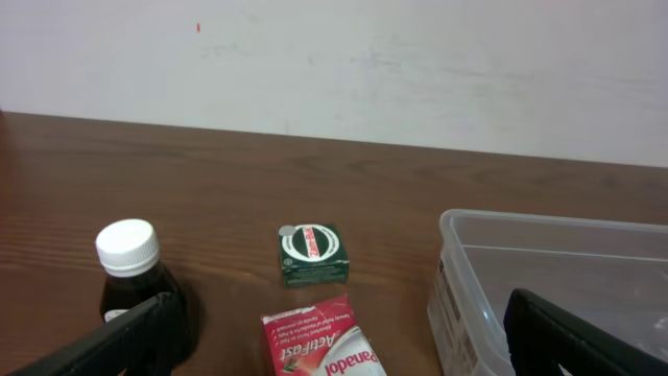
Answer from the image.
**Sliding the white cap at (126, 241) straight sideways out of the frame, which way is the longer trip, right or left?**
right

**If the robot must leave behind whichever item appears nearer the top of the photo, which of the bottle at (140, 278) or the red Panadol packet at (318, 344) does it take?**
the red Panadol packet

**Of the red Panadol packet at (318, 344) or the white cap at (126, 241), which would a left-moving sweep hit last?**
the white cap

**Suppose a bug flipped the camera feed horizontally. Would the bottle at (140, 278) then show up to the left or right of the red Panadol packet at (318, 344)?**
right

**If you covered the left half of this photo with your hand, would most of the bottle at (140, 278) still be visible?**
no

